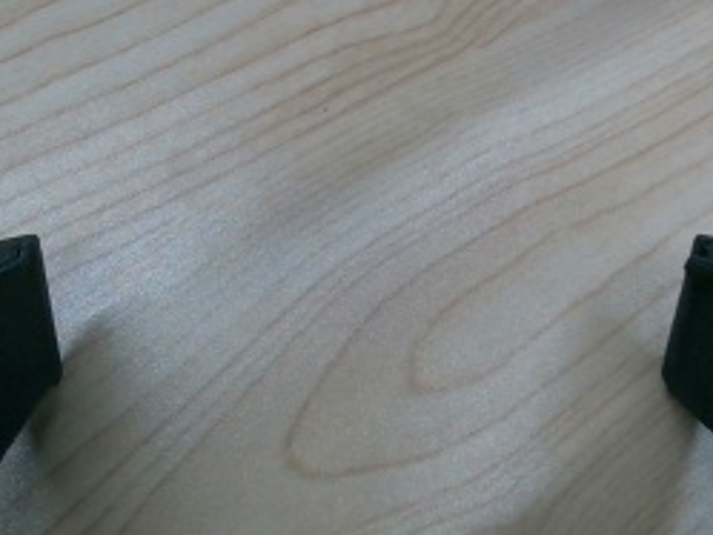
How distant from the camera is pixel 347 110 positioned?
0.355 ft

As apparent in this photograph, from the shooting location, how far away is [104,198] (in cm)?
9.6

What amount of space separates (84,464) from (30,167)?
0.048 meters

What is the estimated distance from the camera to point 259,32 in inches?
4.40

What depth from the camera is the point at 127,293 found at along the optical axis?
91mm

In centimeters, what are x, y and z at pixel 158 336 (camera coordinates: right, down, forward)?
(-2.9, 1.0, 8.9)

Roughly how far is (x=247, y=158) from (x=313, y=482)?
0.052 metres

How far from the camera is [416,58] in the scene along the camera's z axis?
0.114 m

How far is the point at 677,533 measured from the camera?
0.088 meters

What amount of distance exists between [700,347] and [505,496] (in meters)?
0.033

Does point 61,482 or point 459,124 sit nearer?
point 61,482

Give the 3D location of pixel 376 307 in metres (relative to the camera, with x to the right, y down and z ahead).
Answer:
(0.003, 0.006, 0.096)

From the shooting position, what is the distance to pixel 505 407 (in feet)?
0.302

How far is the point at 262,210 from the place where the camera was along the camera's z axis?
9.9cm

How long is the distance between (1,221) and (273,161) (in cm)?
4.3

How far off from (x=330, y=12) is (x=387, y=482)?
0.271 ft

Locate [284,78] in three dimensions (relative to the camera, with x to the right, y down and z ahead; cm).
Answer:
(-1.3, -3.3, 10.9)

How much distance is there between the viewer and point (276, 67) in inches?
4.31

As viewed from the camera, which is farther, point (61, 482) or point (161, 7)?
point (161, 7)
